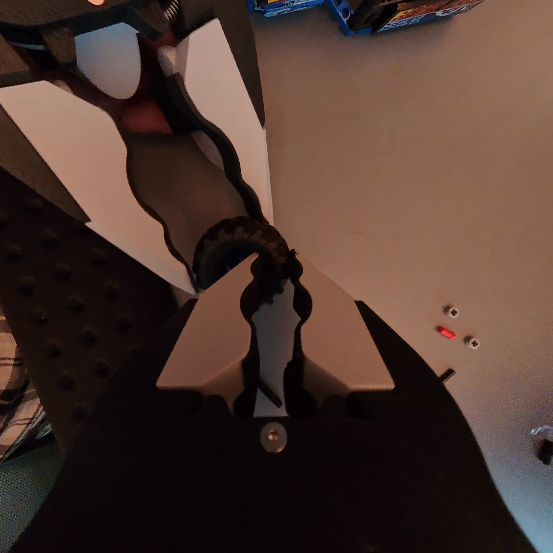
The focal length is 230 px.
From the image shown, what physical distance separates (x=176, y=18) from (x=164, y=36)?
0.46 inches

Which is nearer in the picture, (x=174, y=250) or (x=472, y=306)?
(x=174, y=250)

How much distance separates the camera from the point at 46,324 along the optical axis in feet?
0.473

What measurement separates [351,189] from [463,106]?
9.7 cm

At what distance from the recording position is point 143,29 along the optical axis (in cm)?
8.0

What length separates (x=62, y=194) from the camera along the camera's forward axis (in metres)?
0.081

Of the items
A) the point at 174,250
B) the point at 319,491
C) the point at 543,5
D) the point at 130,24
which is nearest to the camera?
the point at 319,491

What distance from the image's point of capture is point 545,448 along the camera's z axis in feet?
0.546

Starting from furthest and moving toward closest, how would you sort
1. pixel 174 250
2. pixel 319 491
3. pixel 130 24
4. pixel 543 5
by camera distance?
1. pixel 543 5
2. pixel 174 250
3. pixel 130 24
4. pixel 319 491

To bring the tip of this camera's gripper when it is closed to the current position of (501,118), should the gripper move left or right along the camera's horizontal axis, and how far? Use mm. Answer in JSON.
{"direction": "right", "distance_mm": 159}

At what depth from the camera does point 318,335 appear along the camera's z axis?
7.8 cm

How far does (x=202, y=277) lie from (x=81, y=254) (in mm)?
82

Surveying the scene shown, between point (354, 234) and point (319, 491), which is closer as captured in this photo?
point (319, 491)

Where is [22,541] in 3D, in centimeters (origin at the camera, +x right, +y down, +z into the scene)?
(-4.4, 4.5, 4.0)

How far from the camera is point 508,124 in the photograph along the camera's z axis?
0.164m

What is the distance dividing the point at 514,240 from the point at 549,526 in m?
0.209

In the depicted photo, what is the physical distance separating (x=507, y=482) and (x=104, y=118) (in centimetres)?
31.6

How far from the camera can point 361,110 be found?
0.164 metres

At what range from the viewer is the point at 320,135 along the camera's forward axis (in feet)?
0.539

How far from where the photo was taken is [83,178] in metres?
0.082

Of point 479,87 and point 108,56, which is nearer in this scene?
point 108,56

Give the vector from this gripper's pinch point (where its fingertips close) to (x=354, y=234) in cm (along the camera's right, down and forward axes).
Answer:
(5.5, -1.5, 1.3)

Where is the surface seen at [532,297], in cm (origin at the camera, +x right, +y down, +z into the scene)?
(18.3, 1.5, 16.6)

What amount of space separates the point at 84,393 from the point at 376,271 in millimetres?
207

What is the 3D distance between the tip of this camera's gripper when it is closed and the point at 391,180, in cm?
9.8

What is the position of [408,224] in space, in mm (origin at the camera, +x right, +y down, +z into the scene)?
(94, -37, 166)

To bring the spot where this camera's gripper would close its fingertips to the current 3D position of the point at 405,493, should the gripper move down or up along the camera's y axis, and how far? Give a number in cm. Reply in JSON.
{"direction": "down", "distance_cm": 5.4}
